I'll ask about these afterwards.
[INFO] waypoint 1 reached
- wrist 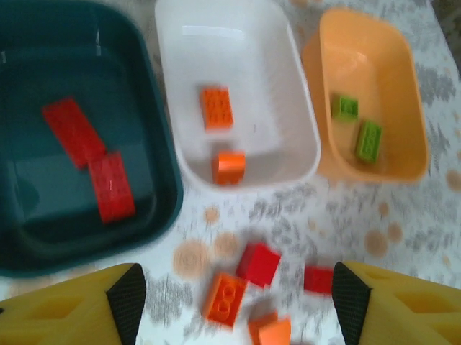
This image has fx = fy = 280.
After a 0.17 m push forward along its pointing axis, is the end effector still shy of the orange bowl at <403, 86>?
yes
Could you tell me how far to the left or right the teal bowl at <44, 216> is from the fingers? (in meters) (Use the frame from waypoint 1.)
0.183 m to the left
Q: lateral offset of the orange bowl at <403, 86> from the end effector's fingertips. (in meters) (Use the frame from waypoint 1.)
0.252 m to the right
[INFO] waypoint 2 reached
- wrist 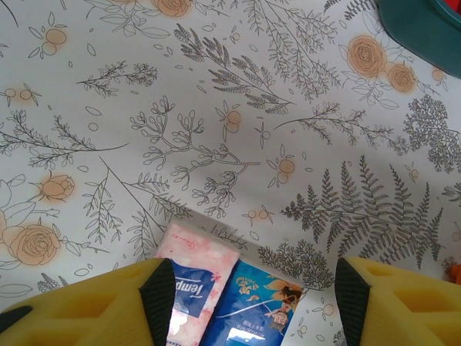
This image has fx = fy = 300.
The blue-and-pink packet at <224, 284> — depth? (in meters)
around 0.198 m
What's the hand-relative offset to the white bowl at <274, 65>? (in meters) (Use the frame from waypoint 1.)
0.052 m to the right / 0.038 m up / 0.328 m forward
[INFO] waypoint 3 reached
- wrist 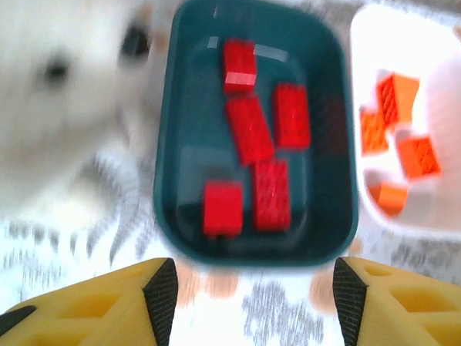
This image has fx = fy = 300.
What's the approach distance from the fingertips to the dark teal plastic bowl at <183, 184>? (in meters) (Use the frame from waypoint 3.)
around 0.171 m
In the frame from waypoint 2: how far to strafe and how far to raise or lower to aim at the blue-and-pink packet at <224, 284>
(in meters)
0.019 m to the left / 0.088 m down
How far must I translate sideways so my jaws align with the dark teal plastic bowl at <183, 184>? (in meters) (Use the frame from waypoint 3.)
0.063 m to the left
